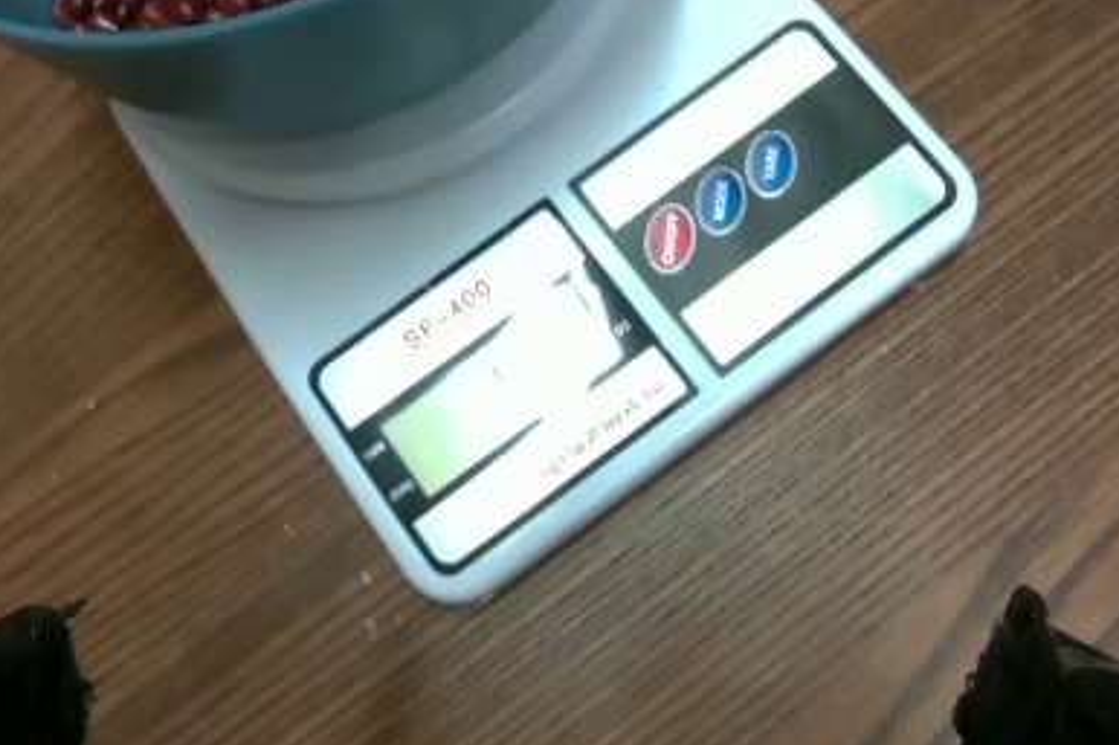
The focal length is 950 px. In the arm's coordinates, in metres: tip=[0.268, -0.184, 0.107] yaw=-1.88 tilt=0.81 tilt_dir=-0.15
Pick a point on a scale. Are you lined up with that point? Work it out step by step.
Scale: at (729, 314)
Spot straight below the gripper: (621, 664)
Gap right in the image ≈ 0.025 m
Gap up in the image ≈ 0.072 m
Image right, in the arm's axes = (cos(yaw), sin(yaw)) = (cos(-1.88), sin(-1.88)) = (-0.304, -0.953)
Image up, in the arm's axes = (-sin(yaw), cos(yaw)) = (0.953, -0.304)
Move = gap right · image right + gap up · image up = 0.025 · (-0.304, -0.953) + 0.072 · (0.953, -0.304) = (0.061, -0.046) m
Goal = tip + move = (0.268, -0.184) + (0.061, -0.046) = (0.329, -0.230) m
Length of the move = √(0.061² + (-0.046)²) = 0.076 m
Lined up (within 0.02 m)? 0.076 ≥ 0.02, so no
